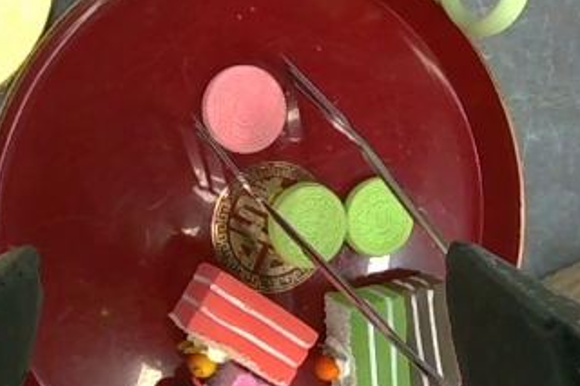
Q1. left or right: which way should the red tray at (x=96, y=176) move to be centred horizontally in the shot?
A1. right

Q2. So if the arm pushes the gripper 30 cm forward, do the fingertips end up past the red tray at (x=96, y=176) or not? Reply YES or NO.
A2. YES

